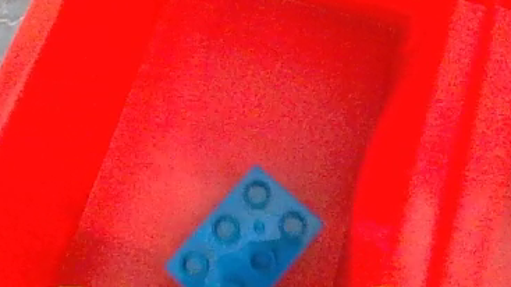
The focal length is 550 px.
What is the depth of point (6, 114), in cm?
14.2
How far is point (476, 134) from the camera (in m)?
0.134
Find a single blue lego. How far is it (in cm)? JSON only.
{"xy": [247, 247], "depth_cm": 18.4}
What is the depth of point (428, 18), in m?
0.176
